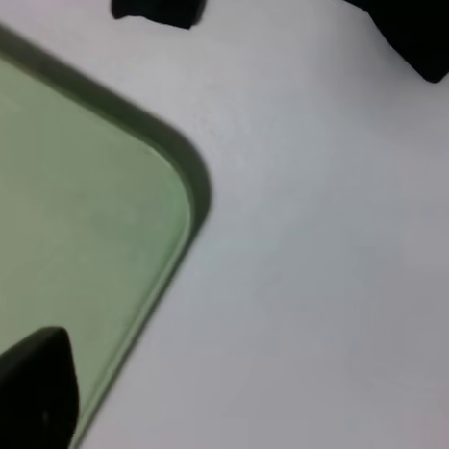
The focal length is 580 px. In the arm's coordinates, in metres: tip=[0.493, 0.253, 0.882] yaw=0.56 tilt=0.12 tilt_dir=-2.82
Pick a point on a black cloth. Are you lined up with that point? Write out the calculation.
Black cloth: pixel (433, 25)
Spot straight below the gripper: (333, 166)
Gap right in the picture ≈ 0.037 m
Gap up in the picture ≈ 0.061 m
Picture right, in the arm's axes = (cos(yaw), sin(yaw)) = (cos(0.56), sin(0.56)) = (0.847, 0.531)
Picture up, in the arm's axes = (-sin(yaw), cos(yaw)) = (-0.531, 0.847)
Move = gap right × picture right + gap up × picture up = 0.037 × (0.847, 0.531) + 0.061 × (-0.531, 0.847) = (-0.001, 0.071) m
Target = tip + move = (0.493, 0.253) + (-0.001, 0.071) = (0.492, 0.324) m
Length of the move = √((-0.001)² + 0.071²) = 0.071 m
Lined up (within 0.02 m)? 0.071 ≥ 0.02, so no
